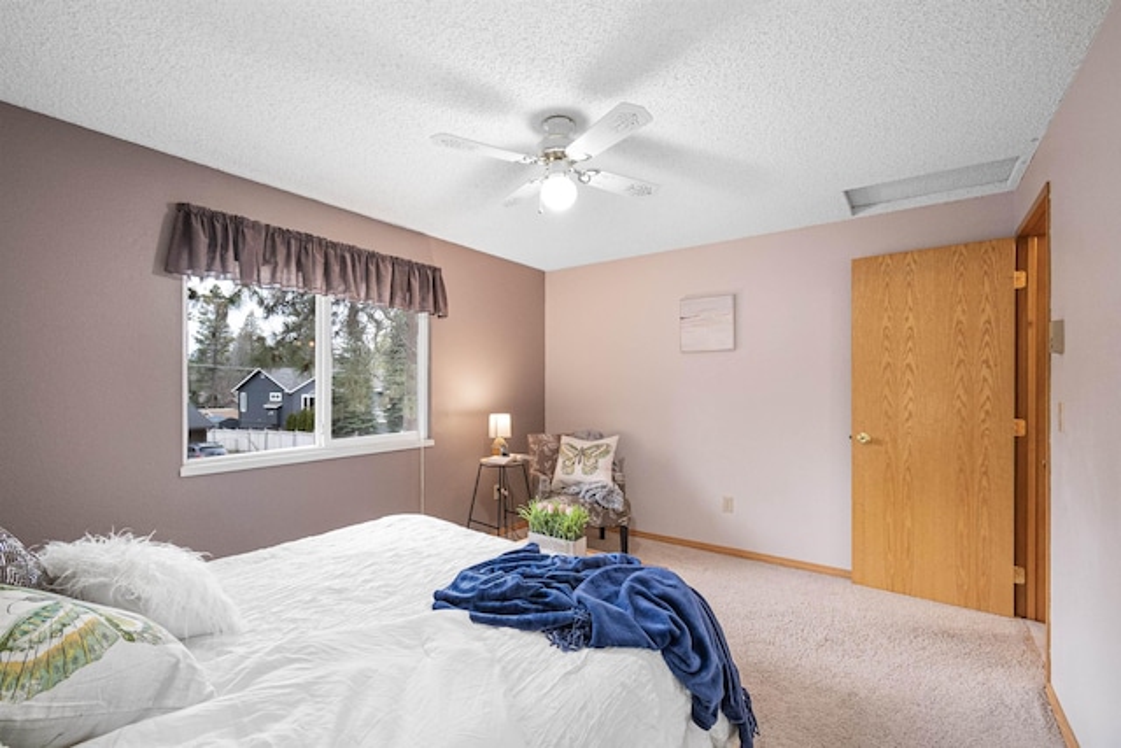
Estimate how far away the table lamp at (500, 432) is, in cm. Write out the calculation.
Edge pixels: (499, 413), (499, 455)
Real span ≈ 34.9 cm
Span in pixels = 455 − 413 = 42 px
Focal length ≈ 510 px
Distance = focal length × real span / span in pixels = 510 × 34.9 / 42 = 423.8 cm
